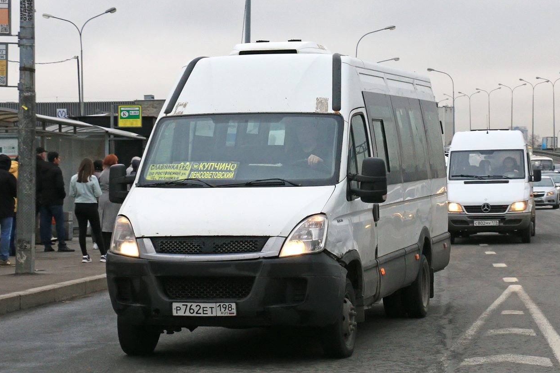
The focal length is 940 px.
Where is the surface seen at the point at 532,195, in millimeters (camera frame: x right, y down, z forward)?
(5681, 209, 21147)

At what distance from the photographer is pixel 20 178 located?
43.9 feet

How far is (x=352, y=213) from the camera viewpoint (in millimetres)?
7484

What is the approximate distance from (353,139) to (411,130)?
2.32 m

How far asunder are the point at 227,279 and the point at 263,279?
27 cm

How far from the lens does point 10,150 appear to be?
18529mm

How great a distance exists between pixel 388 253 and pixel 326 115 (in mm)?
1577

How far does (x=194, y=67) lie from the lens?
826 cm

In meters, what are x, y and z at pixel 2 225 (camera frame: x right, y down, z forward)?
(-4.38, 0.62, 14.78)

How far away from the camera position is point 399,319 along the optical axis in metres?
9.79

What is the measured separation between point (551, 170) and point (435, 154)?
56.2 m

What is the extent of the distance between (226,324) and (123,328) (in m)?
0.98

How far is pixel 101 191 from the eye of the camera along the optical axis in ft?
52.8

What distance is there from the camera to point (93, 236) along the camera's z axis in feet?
55.3

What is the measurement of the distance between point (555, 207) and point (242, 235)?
37954 millimetres

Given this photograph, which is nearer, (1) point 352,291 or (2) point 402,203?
(1) point 352,291

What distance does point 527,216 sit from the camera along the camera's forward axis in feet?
66.3

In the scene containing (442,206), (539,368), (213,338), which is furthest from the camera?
(442,206)

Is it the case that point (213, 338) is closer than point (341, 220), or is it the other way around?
point (341, 220)

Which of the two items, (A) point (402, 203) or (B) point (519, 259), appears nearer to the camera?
(A) point (402, 203)

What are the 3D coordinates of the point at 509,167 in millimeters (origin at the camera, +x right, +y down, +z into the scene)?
(5145, -420, 21035)

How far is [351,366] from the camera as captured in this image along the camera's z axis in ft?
22.8

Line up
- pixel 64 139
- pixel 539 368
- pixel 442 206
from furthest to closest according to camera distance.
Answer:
pixel 64 139 → pixel 442 206 → pixel 539 368
